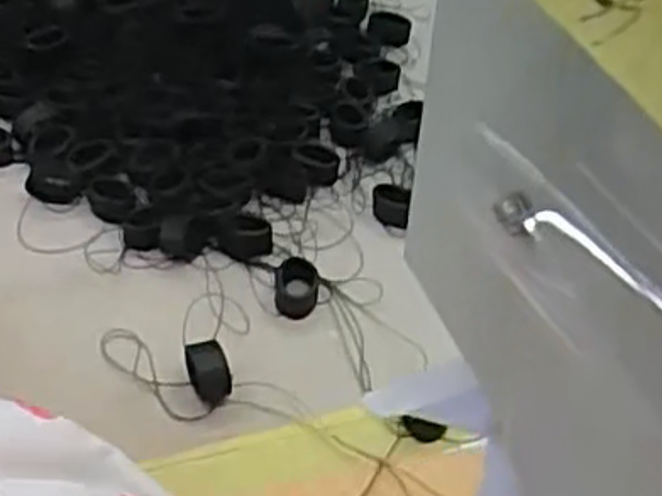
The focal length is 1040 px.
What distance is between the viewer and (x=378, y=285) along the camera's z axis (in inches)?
14.16

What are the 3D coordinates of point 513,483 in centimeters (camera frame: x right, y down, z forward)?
(3.4, 4.4, 19.4)

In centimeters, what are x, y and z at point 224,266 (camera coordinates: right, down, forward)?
(-3.7, 0.7, 36.0)

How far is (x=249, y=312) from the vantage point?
348 millimetres

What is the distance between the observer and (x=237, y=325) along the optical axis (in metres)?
0.343

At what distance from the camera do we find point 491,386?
19.3 centimetres

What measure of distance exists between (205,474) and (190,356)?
0.038 m

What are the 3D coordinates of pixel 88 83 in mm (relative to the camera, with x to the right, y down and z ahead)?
(-102, -69, 437)

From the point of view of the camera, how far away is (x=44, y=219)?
1.257 ft

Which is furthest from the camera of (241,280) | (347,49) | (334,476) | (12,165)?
(347,49)

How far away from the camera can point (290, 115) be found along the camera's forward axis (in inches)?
17.02

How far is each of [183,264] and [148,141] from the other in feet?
0.220

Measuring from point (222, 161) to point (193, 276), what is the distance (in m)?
0.063

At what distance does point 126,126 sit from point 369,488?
0.191 meters

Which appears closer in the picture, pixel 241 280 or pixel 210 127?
pixel 241 280

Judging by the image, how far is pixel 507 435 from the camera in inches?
7.58

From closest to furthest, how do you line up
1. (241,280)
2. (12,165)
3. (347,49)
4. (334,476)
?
(334,476) → (241,280) → (12,165) → (347,49)

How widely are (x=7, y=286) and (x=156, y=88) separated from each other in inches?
4.89

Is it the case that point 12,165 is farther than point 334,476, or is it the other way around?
point 12,165

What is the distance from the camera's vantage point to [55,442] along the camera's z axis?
0.767 feet

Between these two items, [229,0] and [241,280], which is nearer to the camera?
[241,280]

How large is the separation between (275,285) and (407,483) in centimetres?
8.9

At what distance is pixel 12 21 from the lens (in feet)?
1.531
